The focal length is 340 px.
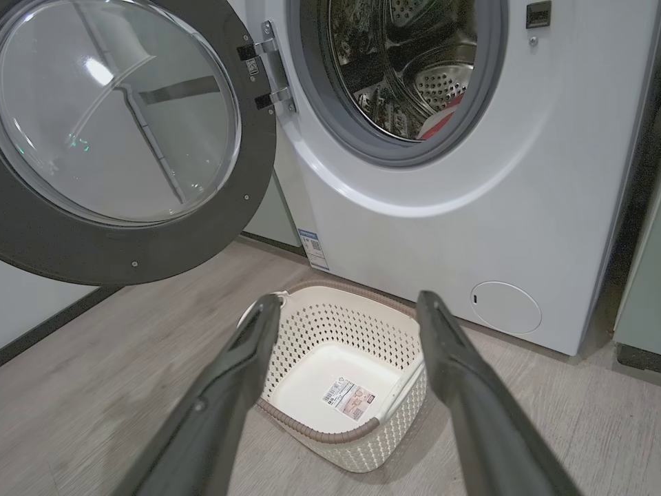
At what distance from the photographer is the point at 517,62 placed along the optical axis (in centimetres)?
34.6

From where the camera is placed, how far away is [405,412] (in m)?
0.412

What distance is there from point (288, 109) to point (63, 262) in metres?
0.421

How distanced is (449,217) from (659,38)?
29.5 centimetres

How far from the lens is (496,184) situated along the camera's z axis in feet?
1.390

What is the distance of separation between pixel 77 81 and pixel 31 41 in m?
0.053

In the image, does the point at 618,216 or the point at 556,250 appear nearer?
the point at 618,216

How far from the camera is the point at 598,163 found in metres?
0.334

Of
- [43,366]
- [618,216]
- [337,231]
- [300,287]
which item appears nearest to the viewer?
[618,216]

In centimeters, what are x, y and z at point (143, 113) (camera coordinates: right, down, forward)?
(-24.2, -17.5, 44.0)

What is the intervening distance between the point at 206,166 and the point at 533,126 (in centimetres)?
44.3

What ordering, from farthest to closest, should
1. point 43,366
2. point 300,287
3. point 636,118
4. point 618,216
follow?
point 43,366 > point 300,287 > point 618,216 > point 636,118

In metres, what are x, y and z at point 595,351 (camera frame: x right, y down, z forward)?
(0.437, 0.171, 0.524)

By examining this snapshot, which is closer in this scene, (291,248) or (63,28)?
(63,28)

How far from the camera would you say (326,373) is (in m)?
0.619

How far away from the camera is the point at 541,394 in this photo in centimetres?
49.4

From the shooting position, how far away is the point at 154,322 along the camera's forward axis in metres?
0.927

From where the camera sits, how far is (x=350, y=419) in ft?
1.748

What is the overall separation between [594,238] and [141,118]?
58.3cm

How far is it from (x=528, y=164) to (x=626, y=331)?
0.889 ft

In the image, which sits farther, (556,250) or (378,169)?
(378,169)

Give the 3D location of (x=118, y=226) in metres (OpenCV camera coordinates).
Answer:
(-0.299, -0.031, 0.483)

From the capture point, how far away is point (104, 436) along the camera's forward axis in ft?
2.106
